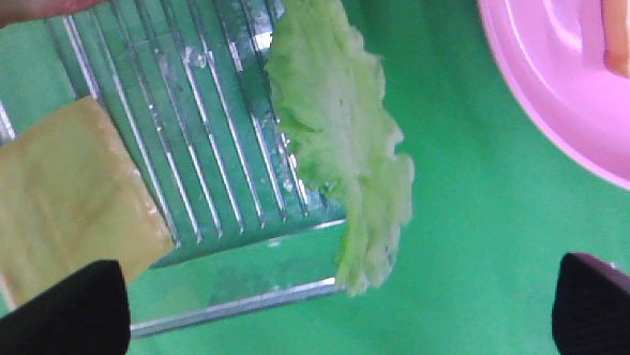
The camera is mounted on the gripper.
Question: To line the gripper up with the plate at <619, 126> along the image's horizontal axis, should it move left or right?
Answer: right

Question: Relative to the lettuce, is the plate at <619, 126> on the left or the right in the image?
Answer: right

